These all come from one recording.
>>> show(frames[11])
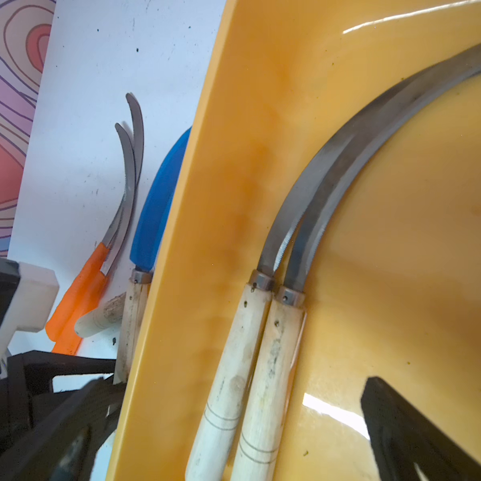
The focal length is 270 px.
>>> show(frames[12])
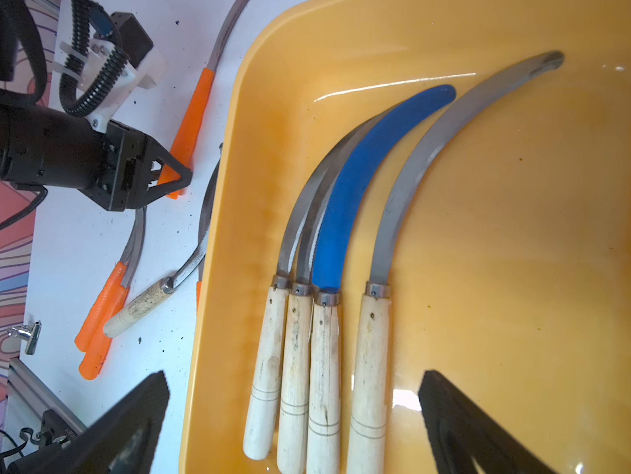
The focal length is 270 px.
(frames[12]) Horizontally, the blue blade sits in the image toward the right.
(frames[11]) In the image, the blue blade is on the left.
